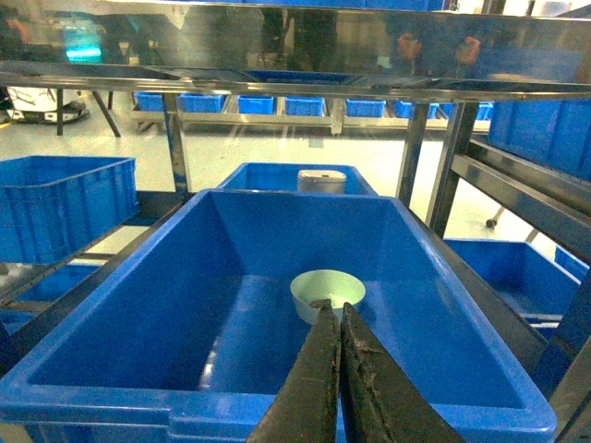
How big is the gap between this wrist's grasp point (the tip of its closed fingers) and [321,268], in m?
0.617

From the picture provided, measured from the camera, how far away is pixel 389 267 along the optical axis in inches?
25.11

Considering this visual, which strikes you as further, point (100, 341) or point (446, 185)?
point (446, 185)

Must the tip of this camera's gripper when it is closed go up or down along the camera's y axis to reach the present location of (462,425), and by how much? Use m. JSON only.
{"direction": "down", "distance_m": 0.096}

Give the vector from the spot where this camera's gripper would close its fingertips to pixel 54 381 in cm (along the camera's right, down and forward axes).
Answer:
(-18.6, 8.5, 16.1)

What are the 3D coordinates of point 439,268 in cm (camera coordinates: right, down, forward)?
(15.2, 4.3, 42.1)

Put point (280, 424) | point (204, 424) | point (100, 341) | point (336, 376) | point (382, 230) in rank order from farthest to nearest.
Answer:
1. point (382, 230)
2. point (100, 341)
3. point (204, 424)
4. point (336, 376)
5. point (280, 424)

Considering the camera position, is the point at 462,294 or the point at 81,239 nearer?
the point at 462,294

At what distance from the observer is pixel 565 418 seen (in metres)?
0.434

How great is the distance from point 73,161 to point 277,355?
93.2 cm

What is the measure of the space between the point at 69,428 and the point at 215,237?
1.496 ft

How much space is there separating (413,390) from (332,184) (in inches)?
35.94

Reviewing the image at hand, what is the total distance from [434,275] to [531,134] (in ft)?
2.120

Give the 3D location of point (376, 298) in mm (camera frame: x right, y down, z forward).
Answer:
(128, 123, 663)

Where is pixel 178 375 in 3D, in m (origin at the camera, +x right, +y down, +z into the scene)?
(-0.160, 0.186, 0.472)

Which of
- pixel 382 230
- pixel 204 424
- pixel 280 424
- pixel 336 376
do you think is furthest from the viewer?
pixel 382 230

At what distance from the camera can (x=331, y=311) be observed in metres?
0.096

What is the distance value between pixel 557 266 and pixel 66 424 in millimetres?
1307

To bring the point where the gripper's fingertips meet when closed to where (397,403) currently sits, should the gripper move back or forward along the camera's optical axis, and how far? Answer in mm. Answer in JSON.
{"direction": "back", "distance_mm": 35}

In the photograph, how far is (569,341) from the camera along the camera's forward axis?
396mm

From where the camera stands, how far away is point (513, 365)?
0.272 m

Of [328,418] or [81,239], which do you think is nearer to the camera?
[328,418]

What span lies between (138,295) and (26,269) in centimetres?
54.8

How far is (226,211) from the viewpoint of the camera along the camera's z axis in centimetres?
68.2

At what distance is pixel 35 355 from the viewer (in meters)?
0.258

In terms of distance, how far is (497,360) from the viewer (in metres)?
0.276

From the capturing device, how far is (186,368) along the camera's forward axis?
48.5 cm
